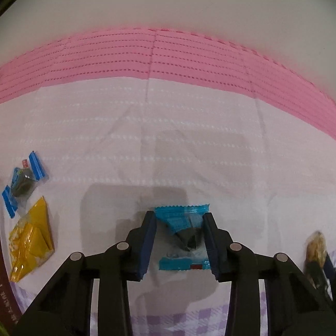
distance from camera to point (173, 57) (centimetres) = 18.1
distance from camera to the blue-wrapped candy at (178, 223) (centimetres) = 11.3
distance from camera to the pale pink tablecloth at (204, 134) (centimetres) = 15.2
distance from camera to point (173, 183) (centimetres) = 13.5
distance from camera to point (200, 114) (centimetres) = 15.9
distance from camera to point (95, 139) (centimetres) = 13.6
